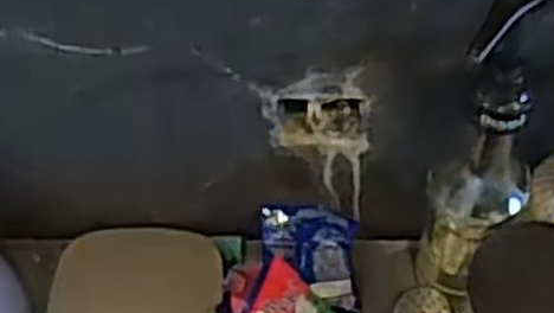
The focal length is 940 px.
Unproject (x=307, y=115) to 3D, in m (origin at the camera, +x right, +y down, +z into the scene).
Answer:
(0.022, -0.029, 0.660)

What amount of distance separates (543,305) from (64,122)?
1.180 feet

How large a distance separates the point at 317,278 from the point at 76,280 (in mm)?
271

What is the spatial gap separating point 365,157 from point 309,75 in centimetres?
11.3

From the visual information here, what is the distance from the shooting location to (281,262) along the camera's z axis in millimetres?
752

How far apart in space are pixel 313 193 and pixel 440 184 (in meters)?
0.134

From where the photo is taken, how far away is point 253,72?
615mm

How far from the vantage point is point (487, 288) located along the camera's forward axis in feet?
2.124

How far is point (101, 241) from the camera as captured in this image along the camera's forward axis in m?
0.943

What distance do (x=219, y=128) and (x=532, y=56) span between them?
230mm

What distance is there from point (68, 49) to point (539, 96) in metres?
0.307

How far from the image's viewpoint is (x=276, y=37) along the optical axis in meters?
0.580

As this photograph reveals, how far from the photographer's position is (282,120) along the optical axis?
0.681 metres

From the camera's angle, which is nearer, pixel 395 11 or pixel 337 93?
pixel 395 11

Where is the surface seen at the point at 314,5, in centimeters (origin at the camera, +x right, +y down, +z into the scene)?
(2.2, -8.8, 54.9)

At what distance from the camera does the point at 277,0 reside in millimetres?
549

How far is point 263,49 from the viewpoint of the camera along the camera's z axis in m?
0.592

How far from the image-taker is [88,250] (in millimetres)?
933

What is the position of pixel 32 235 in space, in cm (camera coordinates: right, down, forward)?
(-20.7, 6.7, 81.6)
